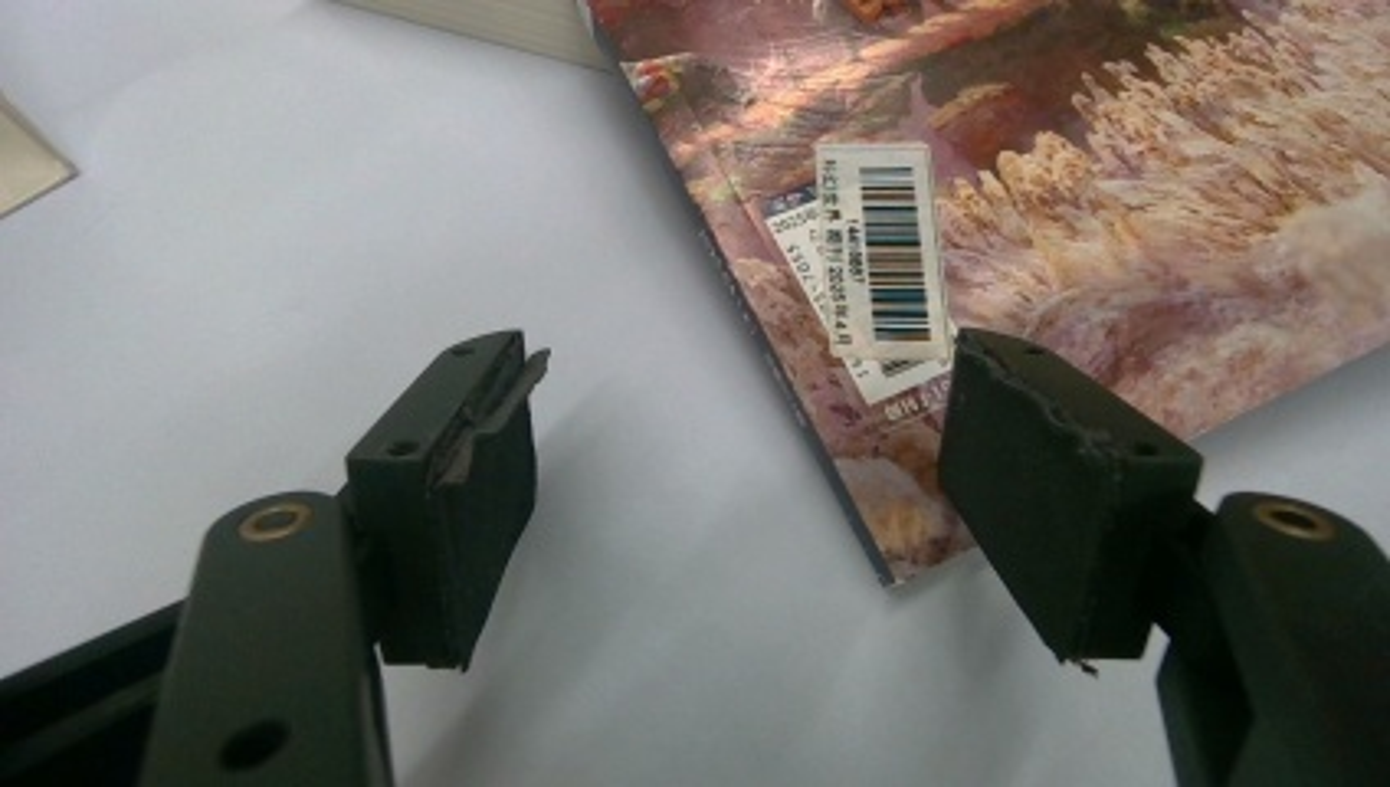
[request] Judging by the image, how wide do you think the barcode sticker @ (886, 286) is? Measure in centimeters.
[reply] 1.7 cm
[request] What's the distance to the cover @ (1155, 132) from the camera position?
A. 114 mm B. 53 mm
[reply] A. 114 mm
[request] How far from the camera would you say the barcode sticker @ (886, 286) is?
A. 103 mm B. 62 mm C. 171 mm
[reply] A. 103 mm
